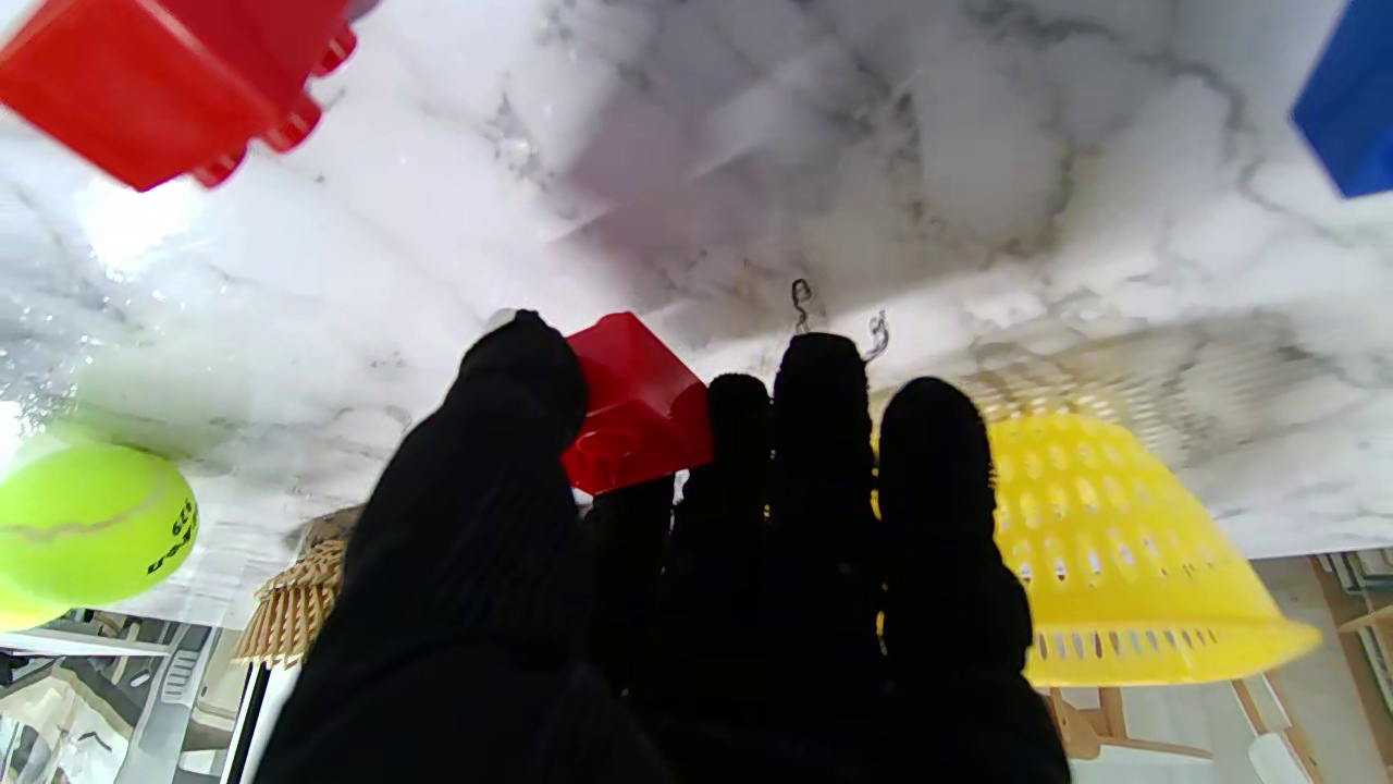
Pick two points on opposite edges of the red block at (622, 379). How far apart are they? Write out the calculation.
True span ≈ 3.5 cm
Opposite edges: (605, 317), (649, 479)
Span in pixels = √((649 − 605)² + (479 − 317)²) = 168 px
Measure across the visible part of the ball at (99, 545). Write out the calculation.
True span ≈ 6.2 cm
Opposite edges: (99, 443), (99, 604)
Span in pixels = 604 − 443 = 161 px
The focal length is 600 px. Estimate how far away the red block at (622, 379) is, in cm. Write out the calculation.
Depth = focal length × true span ÷ span in pixels = 600 × 3.5 ÷ 168 = 12.5 cm
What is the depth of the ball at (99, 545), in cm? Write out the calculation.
Depth = focal length × true span ÷ span in pixels = 600 × 6.2 ÷ 161 = 23.1 cm
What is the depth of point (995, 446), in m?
0.170
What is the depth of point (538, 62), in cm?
9.4
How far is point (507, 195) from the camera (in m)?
0.118
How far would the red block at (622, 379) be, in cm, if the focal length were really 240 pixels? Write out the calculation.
Depth = focal length × true span ÷ span in pixels = 240 × 3.5 ÷ 168 = 5.0 cm
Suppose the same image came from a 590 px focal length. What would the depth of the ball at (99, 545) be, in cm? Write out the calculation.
Depth = focal length × true span ÷ span in pixels = 590 × 6.2 ÷ 161 = 22.7 cm
